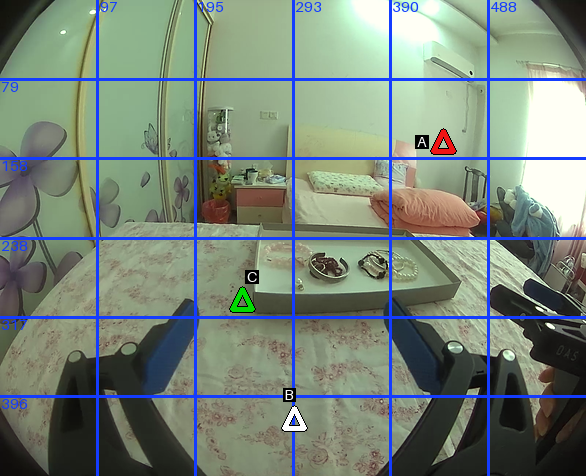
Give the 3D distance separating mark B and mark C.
~17.1 centimeters
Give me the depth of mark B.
Mark B sits about 14.9 centimeters away.
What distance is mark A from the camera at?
Approximately 218.2 centimeters.
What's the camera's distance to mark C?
It's roughly 28.6 centimeters from the lens.
